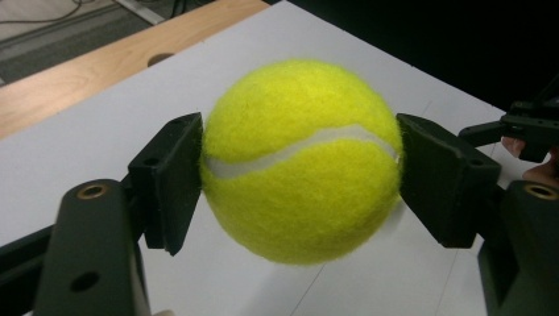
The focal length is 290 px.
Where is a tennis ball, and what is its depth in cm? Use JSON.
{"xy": [301, 141], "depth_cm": 6.2}
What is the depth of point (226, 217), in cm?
7.6
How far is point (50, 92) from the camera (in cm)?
33.8
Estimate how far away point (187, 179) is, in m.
0.089
